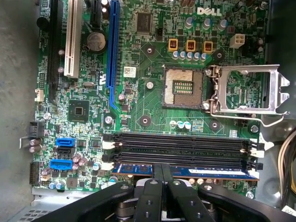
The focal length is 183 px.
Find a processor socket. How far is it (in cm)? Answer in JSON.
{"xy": [184, 88], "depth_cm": 19.5}
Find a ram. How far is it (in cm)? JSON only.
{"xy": [208, 171], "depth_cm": 17.8}
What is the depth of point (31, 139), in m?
0.19
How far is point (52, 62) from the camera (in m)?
0.19
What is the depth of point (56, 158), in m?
0.20
